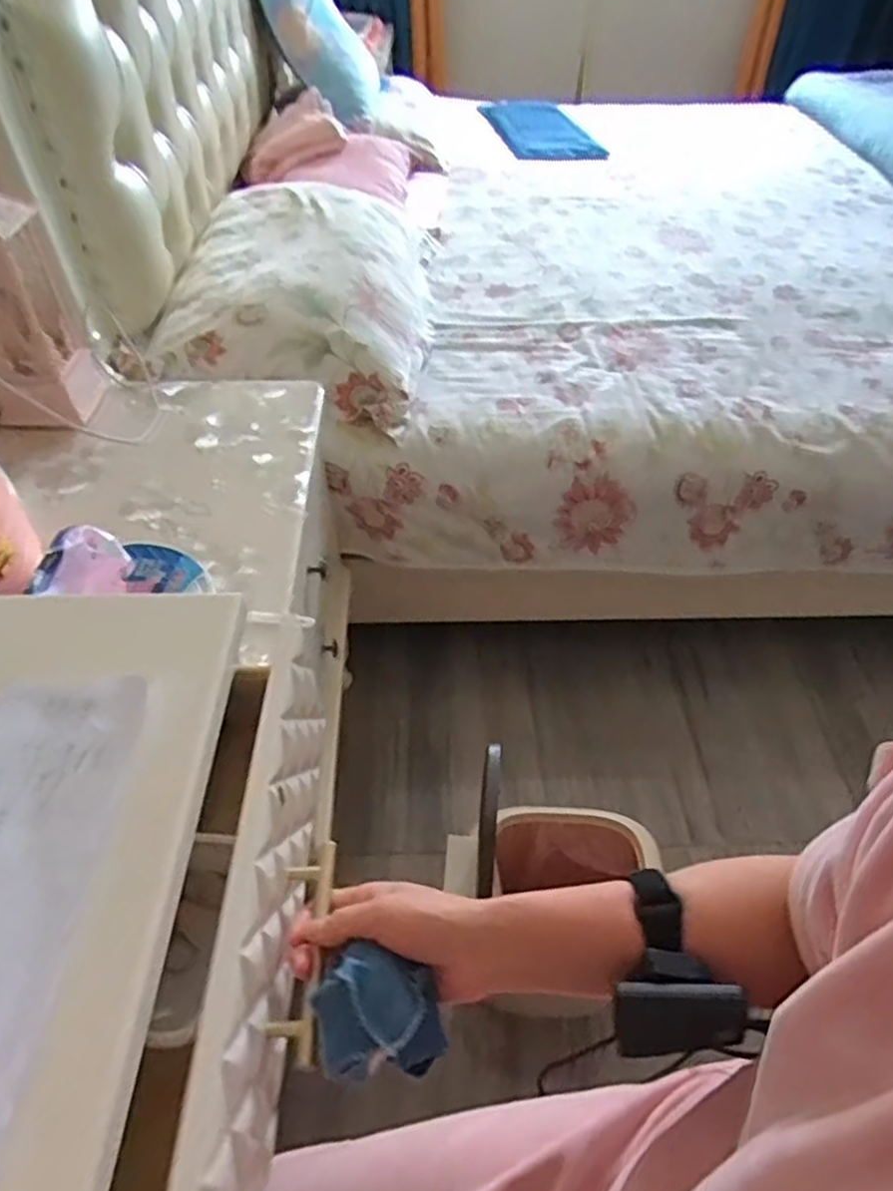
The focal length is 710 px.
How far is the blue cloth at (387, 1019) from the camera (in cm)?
40.9
